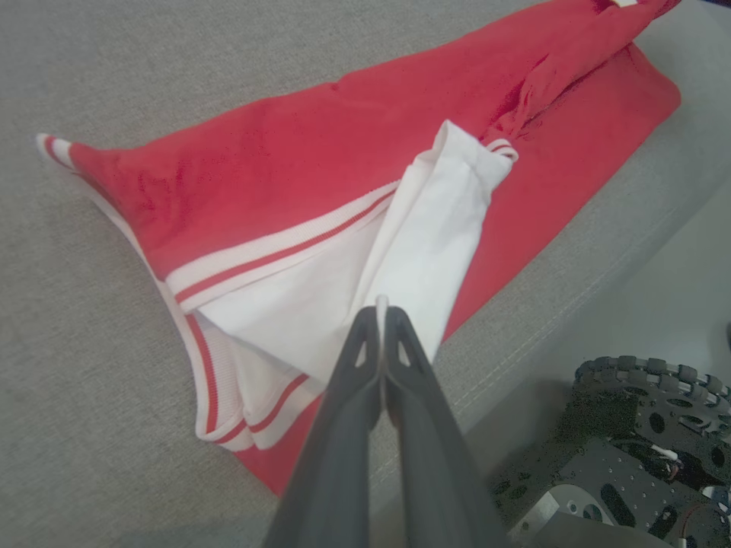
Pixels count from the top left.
In this picture, how far from the camera is pixel [145, 332] in inches? No need to be exact. 6 inches.
In this picture, how far from the camera is pixel [167, 358] in inches? No need to be exact. 6 inches.
In this picture, how far from the camera is pixel [427, 103] in inches? No need to be exact. 9 inches.
In this picture, how far from the camera is pixel [172, 524] in inches? No need to be exact. 5 inches.
In this picture, how far from the camera is pixel [156, 350] in inches? No need to be exact. 6 inches.
In this picture, how far from the camera is pixel [356, 178] in inches? No need to be exact. 8 inches.
